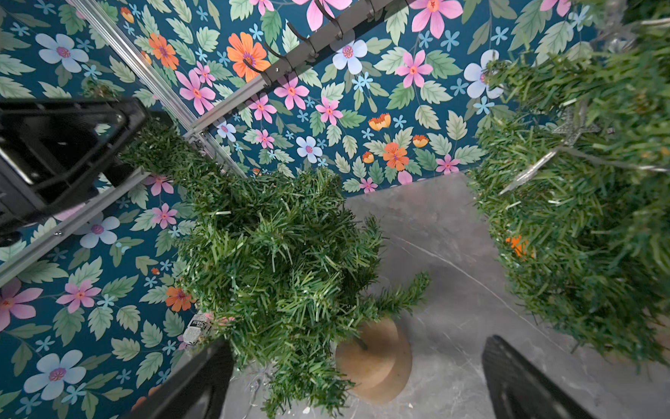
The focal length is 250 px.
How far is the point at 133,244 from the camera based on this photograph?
29.32 inches

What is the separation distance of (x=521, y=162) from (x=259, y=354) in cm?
25.8

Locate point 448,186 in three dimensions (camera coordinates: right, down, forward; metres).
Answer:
(0.280, -0.052, 0.602)

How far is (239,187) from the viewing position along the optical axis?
23.8 centimetres

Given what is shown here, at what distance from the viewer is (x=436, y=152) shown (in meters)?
0.626

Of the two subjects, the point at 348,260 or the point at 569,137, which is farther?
the point at 348,260

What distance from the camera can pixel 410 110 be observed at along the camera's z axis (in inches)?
22.95

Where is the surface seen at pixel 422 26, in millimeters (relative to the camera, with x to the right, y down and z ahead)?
(167, -323, 464)

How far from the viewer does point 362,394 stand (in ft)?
1.180

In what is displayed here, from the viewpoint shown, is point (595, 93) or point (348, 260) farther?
point (348, 260)

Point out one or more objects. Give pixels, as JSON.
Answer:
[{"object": "thin wire strand", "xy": [256, 380]}]

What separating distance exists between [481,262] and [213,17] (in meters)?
0.766

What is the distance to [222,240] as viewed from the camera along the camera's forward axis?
0.208 meters

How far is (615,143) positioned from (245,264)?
25.0cm

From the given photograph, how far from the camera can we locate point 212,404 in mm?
91

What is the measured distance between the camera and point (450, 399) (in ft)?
1.061

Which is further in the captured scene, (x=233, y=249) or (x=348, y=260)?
(x=348, y=260)

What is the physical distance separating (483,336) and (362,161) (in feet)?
1.663
